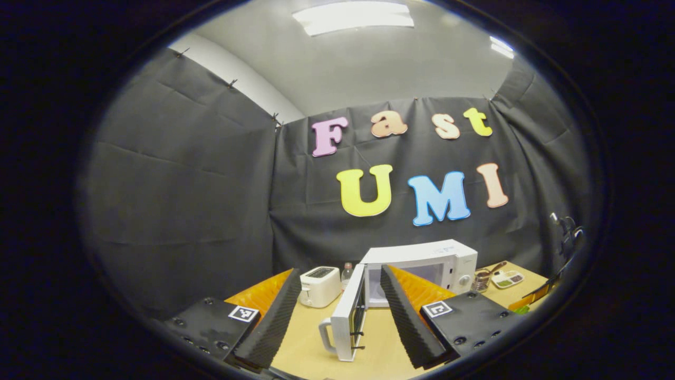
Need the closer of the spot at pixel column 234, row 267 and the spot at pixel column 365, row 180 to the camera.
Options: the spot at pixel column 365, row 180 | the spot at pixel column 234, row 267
the spot at pixel column 234, row 267
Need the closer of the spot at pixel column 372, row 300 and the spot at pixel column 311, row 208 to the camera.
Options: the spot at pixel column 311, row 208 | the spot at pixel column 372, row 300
the spot at pixel column 372, row 300
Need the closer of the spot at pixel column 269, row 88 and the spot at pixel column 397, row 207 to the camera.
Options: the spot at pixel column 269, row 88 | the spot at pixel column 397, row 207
the spot at pixel column 397, row 207
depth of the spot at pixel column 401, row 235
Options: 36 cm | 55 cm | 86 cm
86 cm
